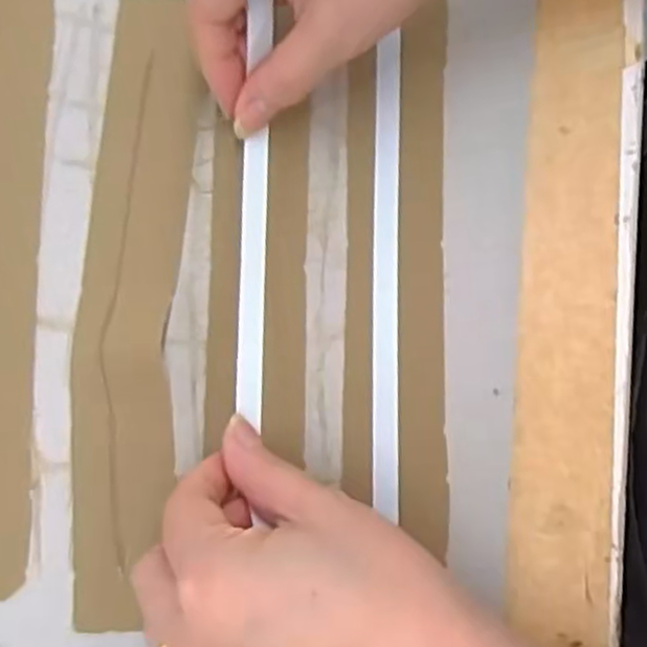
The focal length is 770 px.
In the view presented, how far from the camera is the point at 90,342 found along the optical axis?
1.002 ft

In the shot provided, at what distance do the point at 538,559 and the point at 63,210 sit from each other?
0.232m

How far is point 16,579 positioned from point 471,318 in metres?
0.199

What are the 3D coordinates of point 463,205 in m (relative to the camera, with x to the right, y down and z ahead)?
(0.057, -0.048, 0.312)

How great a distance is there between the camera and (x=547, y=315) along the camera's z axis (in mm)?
301

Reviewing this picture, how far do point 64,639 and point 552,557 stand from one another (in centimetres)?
18.4

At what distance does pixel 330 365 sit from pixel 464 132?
0.367 feet

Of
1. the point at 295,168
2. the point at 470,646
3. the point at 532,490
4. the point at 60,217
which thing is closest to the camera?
the point at 470,646

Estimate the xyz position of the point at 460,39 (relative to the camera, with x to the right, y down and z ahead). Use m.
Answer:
(0.058, -0.120, 0.328)

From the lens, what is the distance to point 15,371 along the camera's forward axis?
306mm

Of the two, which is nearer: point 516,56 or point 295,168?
point 516,56

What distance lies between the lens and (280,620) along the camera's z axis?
208 mm

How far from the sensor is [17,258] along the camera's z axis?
1.039ft

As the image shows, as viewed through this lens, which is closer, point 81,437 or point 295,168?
point 81,437

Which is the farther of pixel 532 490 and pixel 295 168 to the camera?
pixel 295 168

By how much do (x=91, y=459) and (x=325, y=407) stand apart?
0.301ft

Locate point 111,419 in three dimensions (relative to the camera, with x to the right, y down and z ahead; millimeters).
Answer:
(-82, 38, 300)

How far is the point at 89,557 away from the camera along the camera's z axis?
0.287m

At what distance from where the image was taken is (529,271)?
305 mm

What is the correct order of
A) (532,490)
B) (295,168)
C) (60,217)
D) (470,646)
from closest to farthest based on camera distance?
(470,646), (532,490), (60,217), (295,168)

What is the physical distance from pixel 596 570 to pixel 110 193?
24.1cm

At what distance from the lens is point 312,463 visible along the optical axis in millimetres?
292

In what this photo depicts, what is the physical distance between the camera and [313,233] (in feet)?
1.032
